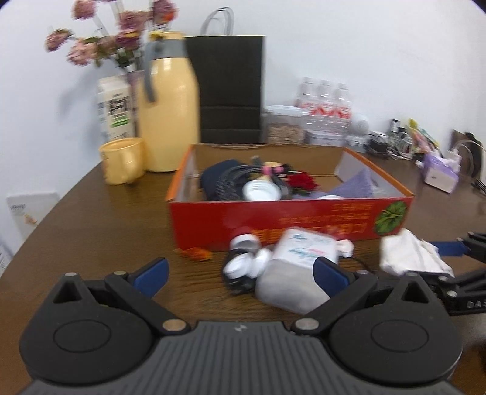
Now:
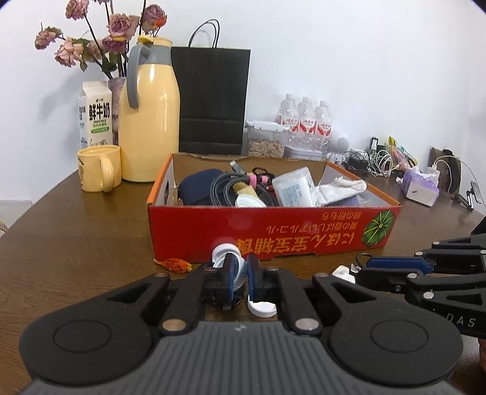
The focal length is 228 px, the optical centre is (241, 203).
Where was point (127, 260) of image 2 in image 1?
[152, 250]
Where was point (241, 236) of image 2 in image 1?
[257, 227]
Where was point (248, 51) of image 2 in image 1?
[263, 37]
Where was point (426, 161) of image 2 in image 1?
[448, 144]
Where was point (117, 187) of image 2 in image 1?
[141, 178]
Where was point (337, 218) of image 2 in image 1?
[348, 209]
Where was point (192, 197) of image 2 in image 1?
[212, 188]
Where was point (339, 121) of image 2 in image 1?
[359, 102]
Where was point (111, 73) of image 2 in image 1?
[127, 67]
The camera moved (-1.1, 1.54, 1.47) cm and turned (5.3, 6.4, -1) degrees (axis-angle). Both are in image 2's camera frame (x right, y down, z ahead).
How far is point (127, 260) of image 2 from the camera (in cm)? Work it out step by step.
Match in image 1: (152, 250)
Lens distortion: too large to triangulate
Estimated depth ~ 22.8 cm
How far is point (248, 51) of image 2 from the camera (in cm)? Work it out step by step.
Match in image 1: (263, 37)
Lens distortion: too large to triangulate
Estimated depth ~ 48.8 cm
